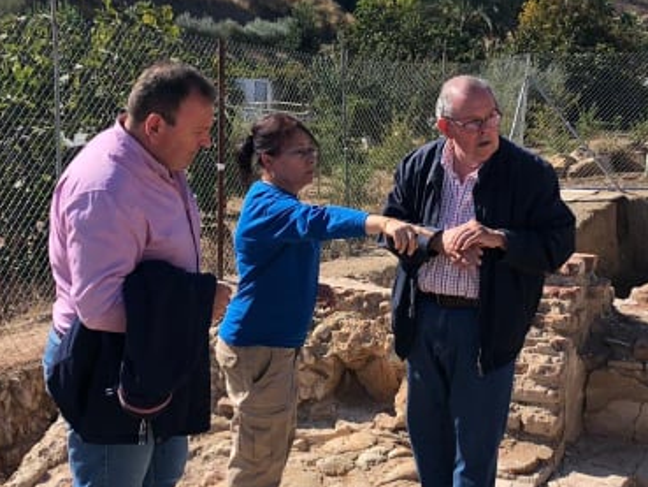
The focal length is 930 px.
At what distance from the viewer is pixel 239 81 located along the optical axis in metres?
12.4

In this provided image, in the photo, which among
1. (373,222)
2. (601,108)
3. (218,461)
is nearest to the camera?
(373,222)

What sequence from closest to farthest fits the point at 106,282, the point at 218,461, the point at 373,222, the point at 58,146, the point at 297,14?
the point at 106,282, the point at 373,222, the point at 218,461, the point at 58,146, the point at 297,14

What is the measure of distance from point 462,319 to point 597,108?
1366 cm

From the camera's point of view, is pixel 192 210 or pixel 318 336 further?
pixel 318 336

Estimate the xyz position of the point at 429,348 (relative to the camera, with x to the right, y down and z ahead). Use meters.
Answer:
(0.38, 0.38, 3.33)

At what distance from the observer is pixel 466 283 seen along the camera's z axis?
10.5 feet

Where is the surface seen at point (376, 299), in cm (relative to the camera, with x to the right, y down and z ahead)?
(29, 30, 503)

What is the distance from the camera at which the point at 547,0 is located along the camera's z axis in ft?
81.7

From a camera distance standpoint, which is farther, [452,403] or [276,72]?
[276,72]

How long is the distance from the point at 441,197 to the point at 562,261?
0.49 meters

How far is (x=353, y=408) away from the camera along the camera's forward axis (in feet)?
16.6

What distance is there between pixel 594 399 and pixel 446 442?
167cm

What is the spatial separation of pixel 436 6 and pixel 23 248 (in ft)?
87.4

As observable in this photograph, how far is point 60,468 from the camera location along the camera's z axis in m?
4.52

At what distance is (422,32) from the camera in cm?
2739

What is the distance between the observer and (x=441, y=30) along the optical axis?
27420mm

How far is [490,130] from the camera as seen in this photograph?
10.2 ft

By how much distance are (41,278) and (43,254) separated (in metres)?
0.18

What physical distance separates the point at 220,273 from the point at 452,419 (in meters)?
3.66

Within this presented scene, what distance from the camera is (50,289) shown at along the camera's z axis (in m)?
6.88

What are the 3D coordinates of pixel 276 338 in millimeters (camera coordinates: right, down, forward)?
(-158, 326, 3252)

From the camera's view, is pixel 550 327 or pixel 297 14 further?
pixel 297 14
